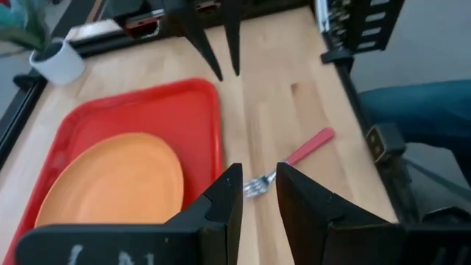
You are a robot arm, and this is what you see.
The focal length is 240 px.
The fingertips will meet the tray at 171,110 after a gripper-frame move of 0.149 m left, 0.066 m down and 0.384 m forward.
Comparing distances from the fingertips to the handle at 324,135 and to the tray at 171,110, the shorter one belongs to the handle.
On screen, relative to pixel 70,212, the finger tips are higher.
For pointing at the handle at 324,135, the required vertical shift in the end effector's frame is down.
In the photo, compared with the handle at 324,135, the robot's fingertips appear lower.
